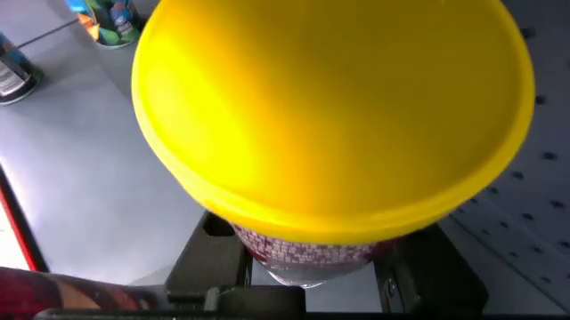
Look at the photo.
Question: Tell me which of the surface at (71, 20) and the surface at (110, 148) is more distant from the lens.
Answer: the surface at (71, 20)

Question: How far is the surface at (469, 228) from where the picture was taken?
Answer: 9.8 inches

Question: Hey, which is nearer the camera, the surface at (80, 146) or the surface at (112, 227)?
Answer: the surface at (112, 227)

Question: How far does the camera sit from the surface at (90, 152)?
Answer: 11.7 inches

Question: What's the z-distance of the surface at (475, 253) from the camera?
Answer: 9.6 inches

